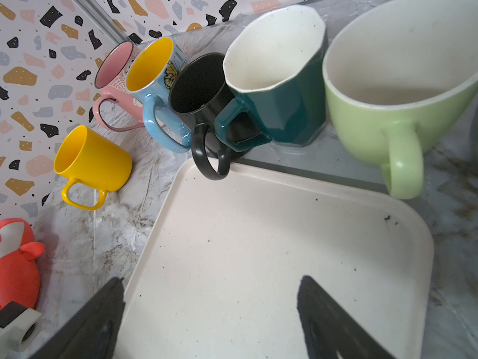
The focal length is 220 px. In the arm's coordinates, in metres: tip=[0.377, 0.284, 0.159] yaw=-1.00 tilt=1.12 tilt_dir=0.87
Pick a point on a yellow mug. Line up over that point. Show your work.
Yellow mug: at (90, 161)
Where the gripper would land: (288, 298)
Error right in the image ≈ -0.245 m
Error up in the image ≈ 0.175 m
Image right, in the arm's axes = (cos(yaw), sin(yaw)) = (cos(-1.00), sin(-1.00)) = (0.540, -0.841)
Image up, in the arm's axes = (-sin(yaw), cos(yaw)) = (0.841, 0.540)
Move = error right * image right + error up * image up = -0.245 * (0.540, -0.841) + 0.175 * (0.841, 0.540) = (0.015, 0.301) m
Goal = tip + move = (0.377, 0.284) + (0.015, 0.301) = (0.392, 0.585) m
Length of the move = sqrt(0.015^2 + 0.301^2) = 0.301 m
Lined up before the move (within 0.02 m)? 0.301 >= 0.02, so no
